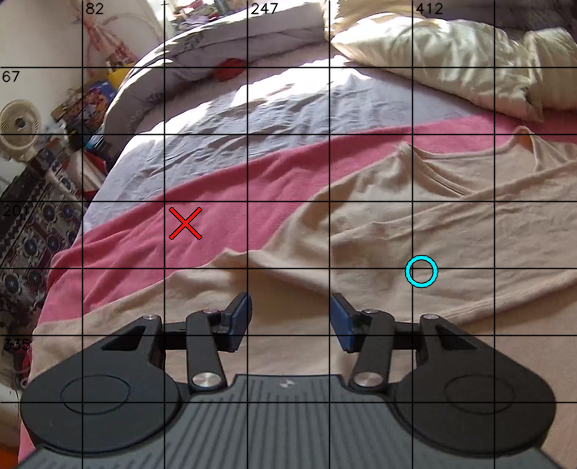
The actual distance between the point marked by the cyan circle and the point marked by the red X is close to 24.7 centimetres.
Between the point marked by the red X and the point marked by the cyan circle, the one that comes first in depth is the point marked by the cyan circle.
